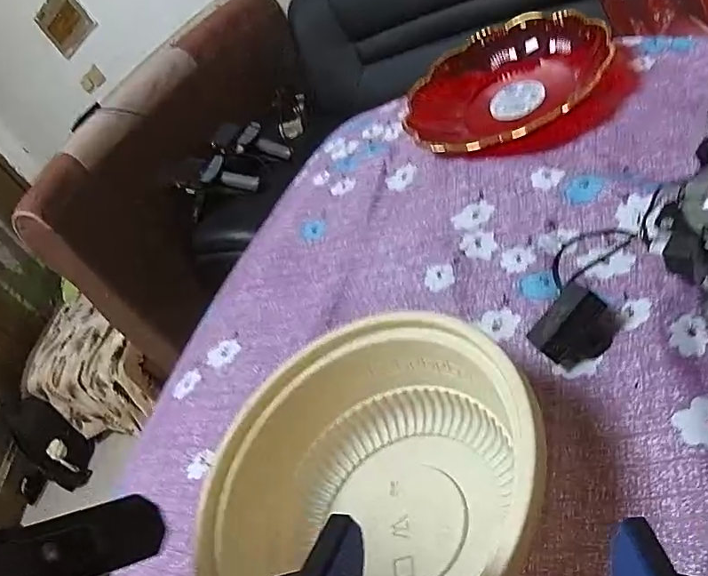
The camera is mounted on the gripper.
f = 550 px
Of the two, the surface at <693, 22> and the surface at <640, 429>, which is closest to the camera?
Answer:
The surface at <640, 429>.
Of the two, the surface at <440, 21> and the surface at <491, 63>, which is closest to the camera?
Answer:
The surface at <491, 63>.
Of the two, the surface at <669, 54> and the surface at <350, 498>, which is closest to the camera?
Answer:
The surface at <350, 498>.
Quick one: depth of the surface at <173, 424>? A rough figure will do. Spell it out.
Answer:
Thirty-four centimetres.
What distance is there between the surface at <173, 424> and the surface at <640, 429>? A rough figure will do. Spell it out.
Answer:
Twenty-nine centimetres.
